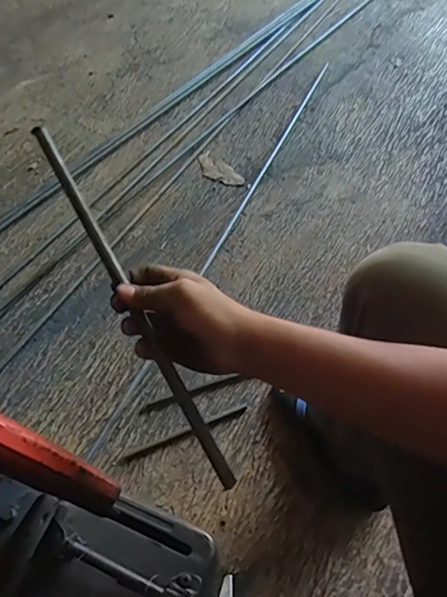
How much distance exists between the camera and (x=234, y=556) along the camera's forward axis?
690 mm

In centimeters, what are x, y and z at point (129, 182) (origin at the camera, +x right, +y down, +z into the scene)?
(-23.8, -29.2, 116.2)

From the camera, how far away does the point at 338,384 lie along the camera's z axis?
0.35 meters

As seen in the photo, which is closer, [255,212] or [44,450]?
[44,450]

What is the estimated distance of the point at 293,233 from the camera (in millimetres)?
1043

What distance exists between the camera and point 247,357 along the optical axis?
0.37 m

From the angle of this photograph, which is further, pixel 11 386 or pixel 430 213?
pixel 430 213

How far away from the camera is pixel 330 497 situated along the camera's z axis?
74.1cm

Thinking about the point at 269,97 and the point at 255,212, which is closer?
the point at 255,212

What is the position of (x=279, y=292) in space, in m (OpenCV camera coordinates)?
(0.117, -0.013, 0.954)

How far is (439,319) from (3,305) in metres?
0.86

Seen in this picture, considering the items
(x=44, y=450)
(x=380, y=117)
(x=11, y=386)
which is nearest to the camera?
(x=44, y=450)

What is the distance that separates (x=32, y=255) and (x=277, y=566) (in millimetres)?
794

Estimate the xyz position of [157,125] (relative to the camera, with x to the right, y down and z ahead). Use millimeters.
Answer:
(-188, -491, 1306)

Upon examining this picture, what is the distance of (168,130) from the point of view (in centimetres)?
129.8

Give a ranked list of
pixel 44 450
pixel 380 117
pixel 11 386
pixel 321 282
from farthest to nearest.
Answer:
1. pixel 380 117
2. pixel 321 282
3. pixel 11 386
4. pixel 44 450

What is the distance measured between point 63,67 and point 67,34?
212mm

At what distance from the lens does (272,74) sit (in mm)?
1393

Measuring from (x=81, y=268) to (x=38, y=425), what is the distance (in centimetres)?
35.6

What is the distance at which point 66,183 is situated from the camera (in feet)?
1.33

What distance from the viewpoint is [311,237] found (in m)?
1.03

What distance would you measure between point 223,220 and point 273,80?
579 millimetres

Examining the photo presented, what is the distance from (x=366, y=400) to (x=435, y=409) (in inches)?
1.86
